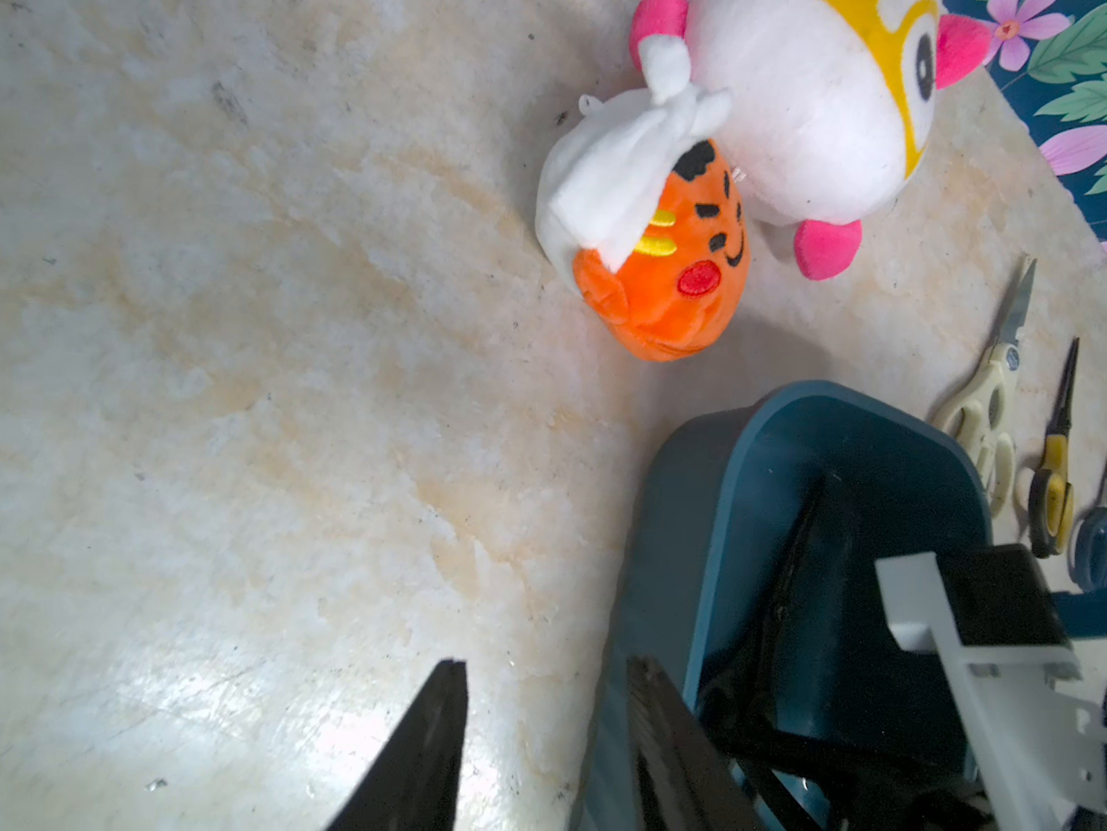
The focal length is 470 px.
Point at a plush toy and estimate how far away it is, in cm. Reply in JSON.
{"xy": [638, 217], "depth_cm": 15.2}
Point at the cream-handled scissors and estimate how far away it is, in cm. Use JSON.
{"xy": [974, 413], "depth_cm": 31.1}
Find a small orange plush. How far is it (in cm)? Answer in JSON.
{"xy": [665, 304], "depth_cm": 16.5}
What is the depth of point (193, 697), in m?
0.151
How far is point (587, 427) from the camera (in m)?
0.208
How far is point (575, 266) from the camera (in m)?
0.158
